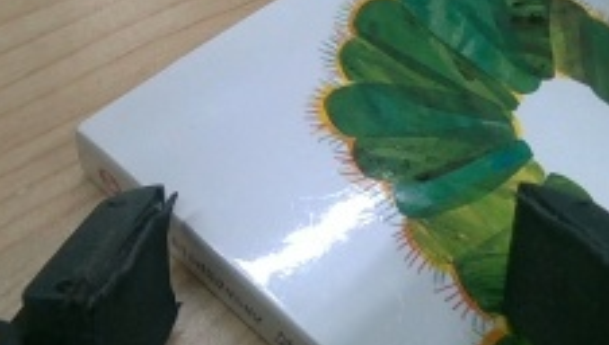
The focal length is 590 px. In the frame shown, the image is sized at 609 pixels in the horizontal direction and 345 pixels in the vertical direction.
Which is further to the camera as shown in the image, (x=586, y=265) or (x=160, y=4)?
(x=160, y=4)

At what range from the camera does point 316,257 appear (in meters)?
0.093

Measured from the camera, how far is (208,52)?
0.118m

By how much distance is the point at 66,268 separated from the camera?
0.223ft

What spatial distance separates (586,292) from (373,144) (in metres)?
0.046

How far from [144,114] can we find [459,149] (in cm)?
6.0

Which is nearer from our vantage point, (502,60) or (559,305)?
(559,305)

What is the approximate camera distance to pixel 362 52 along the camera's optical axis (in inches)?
5.08

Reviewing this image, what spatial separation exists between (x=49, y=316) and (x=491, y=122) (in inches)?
3.73

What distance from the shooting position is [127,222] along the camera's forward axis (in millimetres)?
80

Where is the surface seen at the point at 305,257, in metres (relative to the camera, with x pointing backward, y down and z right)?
(-0.092, 0.013, 0.000)

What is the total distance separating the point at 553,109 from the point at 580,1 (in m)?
0.055

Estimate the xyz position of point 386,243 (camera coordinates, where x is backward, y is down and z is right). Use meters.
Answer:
(-0.097, 0.012, 0.013)

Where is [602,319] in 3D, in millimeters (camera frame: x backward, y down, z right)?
(-71, 18, 36)

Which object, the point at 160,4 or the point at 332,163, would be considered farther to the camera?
the point at 160,4

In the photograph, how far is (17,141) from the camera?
123 millimetres

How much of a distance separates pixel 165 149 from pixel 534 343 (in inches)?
2.58

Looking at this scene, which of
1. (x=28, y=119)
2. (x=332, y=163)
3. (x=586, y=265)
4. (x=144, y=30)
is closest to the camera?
(x=586, y=265)

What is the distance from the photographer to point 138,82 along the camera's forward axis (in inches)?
5.46

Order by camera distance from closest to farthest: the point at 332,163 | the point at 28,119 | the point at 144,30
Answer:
the point at 332,163, the point at 28,119, the point at 144,30

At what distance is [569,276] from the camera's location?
3.04 inches

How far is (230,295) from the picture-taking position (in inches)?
4.12

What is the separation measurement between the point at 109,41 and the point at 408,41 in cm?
7.3
